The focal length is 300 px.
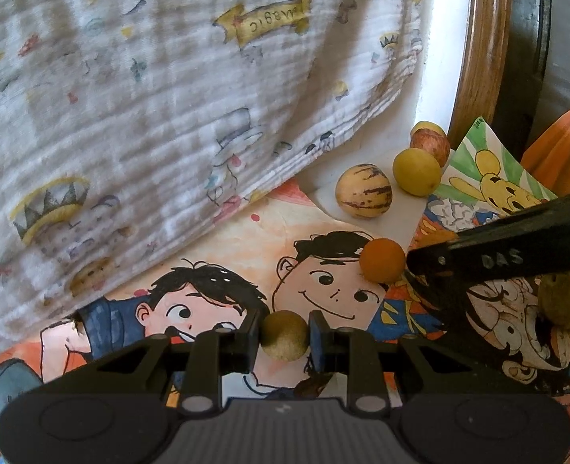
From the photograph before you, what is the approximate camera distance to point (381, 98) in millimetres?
290

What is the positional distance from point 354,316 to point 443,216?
0.195m

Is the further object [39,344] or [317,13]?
[317,13]

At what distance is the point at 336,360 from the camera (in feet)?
0.325

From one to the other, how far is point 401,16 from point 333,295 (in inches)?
11.29

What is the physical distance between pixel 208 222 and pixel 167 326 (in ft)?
0.233

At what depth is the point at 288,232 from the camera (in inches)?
9.56

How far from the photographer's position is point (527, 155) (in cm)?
52.5

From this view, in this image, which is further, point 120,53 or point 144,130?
point 144,130

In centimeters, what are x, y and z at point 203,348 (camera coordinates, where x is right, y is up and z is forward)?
(-2.6, -3.7, 8.7)

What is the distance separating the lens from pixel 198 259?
0.201m

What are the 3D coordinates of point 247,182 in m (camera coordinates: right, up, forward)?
(-0.026, 0.034, 0.199)

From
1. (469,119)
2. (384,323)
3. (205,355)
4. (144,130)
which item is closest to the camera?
(205,355)

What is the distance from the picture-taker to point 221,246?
21.3 cm

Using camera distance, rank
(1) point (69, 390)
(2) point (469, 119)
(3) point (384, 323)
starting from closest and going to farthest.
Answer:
(1) point (69, 390) < (3) point (384, 323) < (2) point (469, 119)

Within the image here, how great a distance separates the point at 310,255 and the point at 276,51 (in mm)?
149

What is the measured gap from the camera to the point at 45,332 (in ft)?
0.425

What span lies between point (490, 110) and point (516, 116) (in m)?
0.233

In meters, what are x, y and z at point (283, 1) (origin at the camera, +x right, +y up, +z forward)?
(-0.001, 0.132, 0.131)

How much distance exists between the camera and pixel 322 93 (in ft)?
0.729

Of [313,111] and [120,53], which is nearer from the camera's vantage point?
[120,53]

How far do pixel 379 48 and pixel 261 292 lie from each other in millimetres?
246

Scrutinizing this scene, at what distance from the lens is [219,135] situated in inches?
5.96
